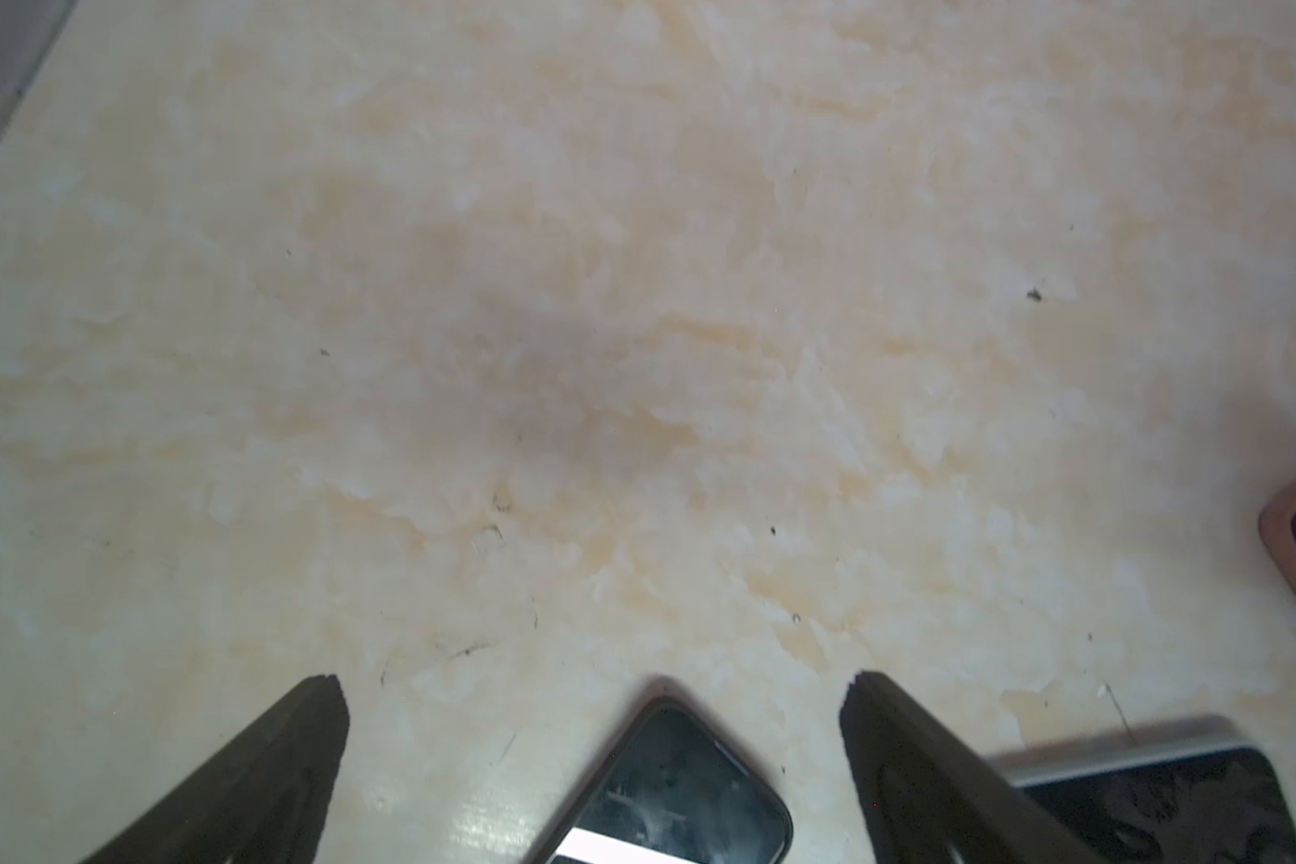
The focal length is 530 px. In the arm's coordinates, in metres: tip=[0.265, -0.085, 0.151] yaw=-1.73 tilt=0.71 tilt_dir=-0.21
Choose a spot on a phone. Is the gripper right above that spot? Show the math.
Phone: pixel (673, 827)
Spot straight below the gripper: (569, 615)
Error right in the picture: about 0.043 m
Error up in the picture: about -0.077 m
Picture right, in the arm's axes = (cos(yaw), sin(yaw)) = (cos(-1.73), sin(-1.73)) = (-0.159, -0.987)
Picture up, in the arm's axes = (-sin(yaw), cos(yaw)) = (0.987, -0.159)
Move = error right * picture right + error up * picture up = 0.043 * (-0.159, -0.987) + (-0.077) * (0.987, -0.159) = (-0.083, -0.030) m
New position = tip + move = (0.265, -0.085) + (-0.083, -0.030) = (0.182, -0.115) m
Distance to move = sqrt((-0.083)^2 + (-0.030)^2) = 0.088 m
Lined up (within 0.02 m)? 0.088 >= 0.02, so no
